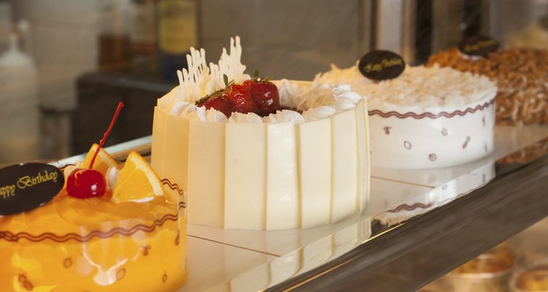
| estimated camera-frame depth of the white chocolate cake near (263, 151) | 105 cm |
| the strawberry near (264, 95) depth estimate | 110 cm |
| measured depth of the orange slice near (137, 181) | 95 cm |
